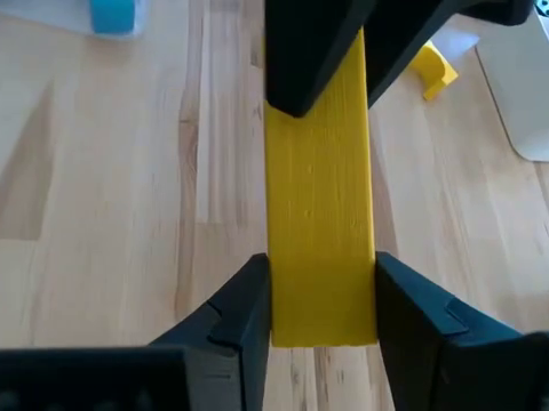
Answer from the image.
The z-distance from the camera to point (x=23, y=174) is 242 millimeters.
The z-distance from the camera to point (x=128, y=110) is 282 millimeters.
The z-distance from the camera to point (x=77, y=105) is 269 millimeters.
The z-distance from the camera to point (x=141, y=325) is 236 millimeters.
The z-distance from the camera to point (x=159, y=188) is 270 millimeters.
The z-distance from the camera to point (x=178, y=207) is 271 millimeters.
